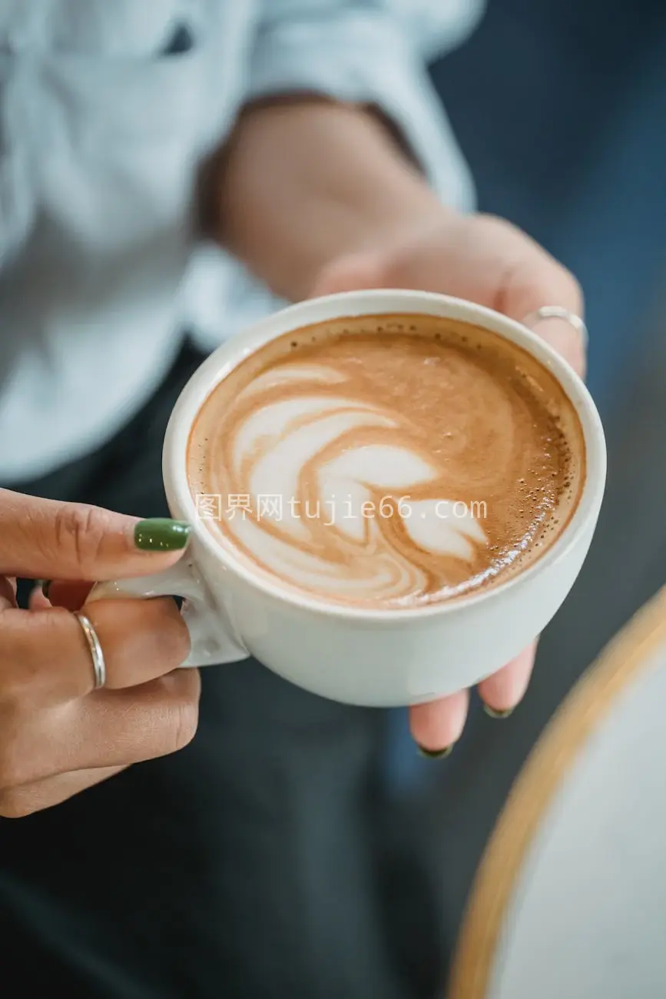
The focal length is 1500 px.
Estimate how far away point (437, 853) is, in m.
0.547
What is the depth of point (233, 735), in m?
0.474
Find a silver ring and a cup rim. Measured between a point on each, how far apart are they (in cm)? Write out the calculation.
Silver ring: pixel (93, 649), depth ≈ 35.1 cm
Cup rim: pixel (357, 310), depth ≈ 40.7 cm
Difference in the image plane ≈ 10.7 cm
Depth difference = 40.7 - 35.1 = 5.6 cm
Distance = √(difference in the image plane² + depth difference²) = √(10.7² + 5.6²) = 12.1 cm
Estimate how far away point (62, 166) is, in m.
0.482
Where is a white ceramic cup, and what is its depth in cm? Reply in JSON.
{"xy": [349, 630], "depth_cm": 33.0}
